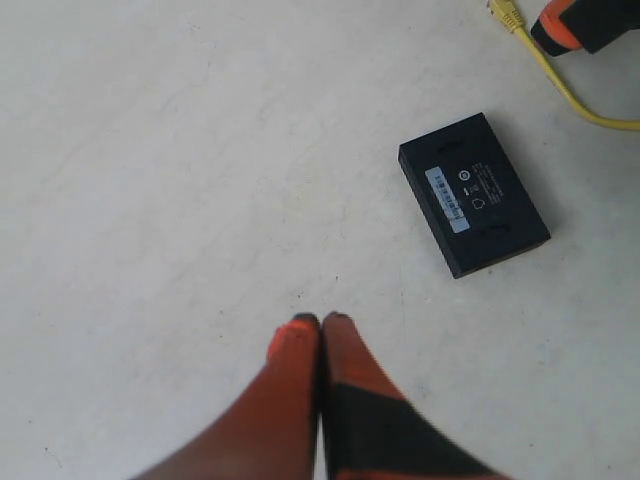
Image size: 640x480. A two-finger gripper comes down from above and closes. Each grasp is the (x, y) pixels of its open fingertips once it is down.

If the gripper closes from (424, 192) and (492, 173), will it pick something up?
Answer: No

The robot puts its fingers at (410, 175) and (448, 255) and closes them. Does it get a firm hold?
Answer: No

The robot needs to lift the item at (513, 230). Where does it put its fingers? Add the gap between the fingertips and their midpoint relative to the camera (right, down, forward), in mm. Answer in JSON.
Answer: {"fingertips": [[407, 222], [525, 175]], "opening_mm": 74, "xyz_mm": [86, -11, 288]}

